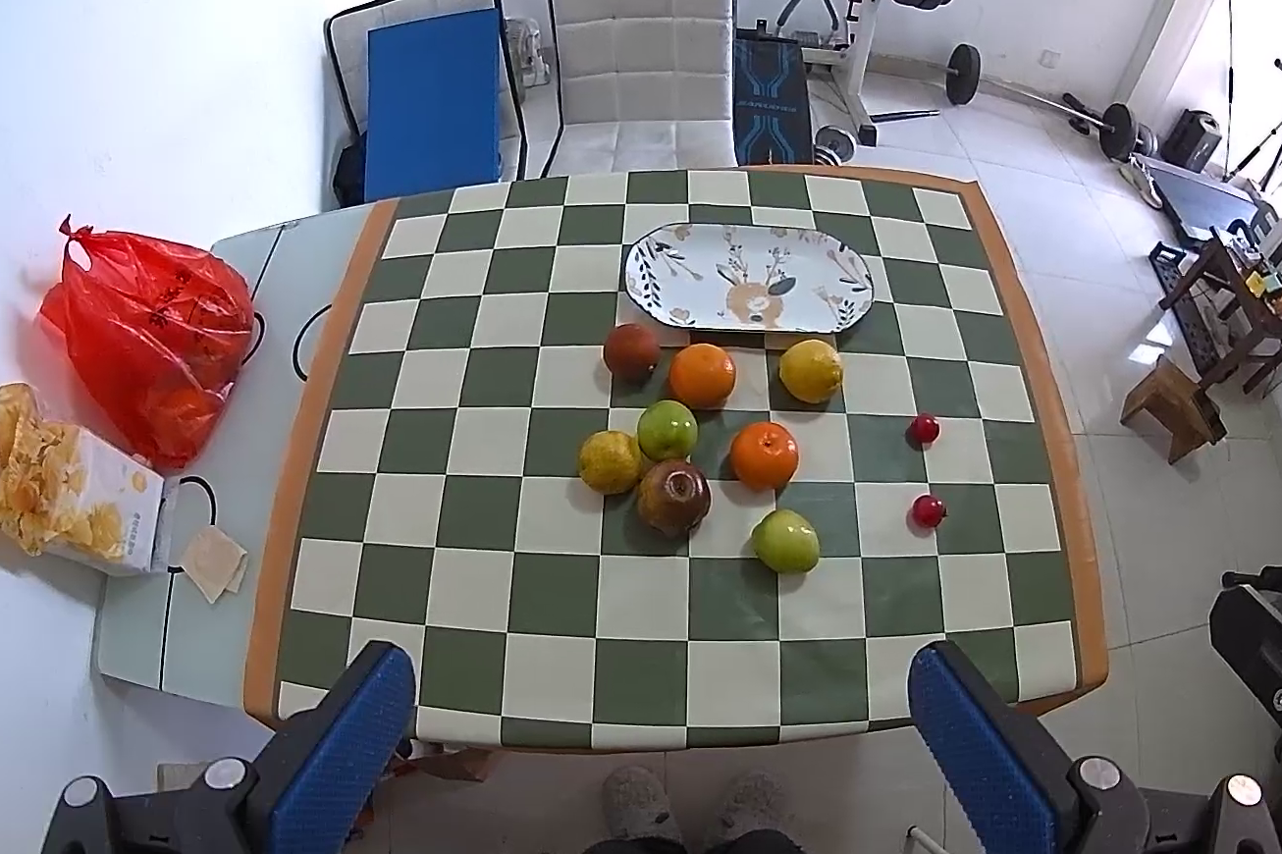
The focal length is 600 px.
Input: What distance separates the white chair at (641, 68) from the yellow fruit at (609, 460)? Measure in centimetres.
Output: 105.0 cm
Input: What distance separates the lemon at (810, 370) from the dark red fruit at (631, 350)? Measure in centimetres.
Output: 17.1 cm
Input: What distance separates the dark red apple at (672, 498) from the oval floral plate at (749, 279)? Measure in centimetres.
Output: 28.5 cm
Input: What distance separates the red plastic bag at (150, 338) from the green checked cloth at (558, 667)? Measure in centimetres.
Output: 55.1 cm
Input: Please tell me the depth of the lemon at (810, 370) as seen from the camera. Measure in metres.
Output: 0.554 m
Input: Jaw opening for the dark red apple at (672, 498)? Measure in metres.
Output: 0.062 m
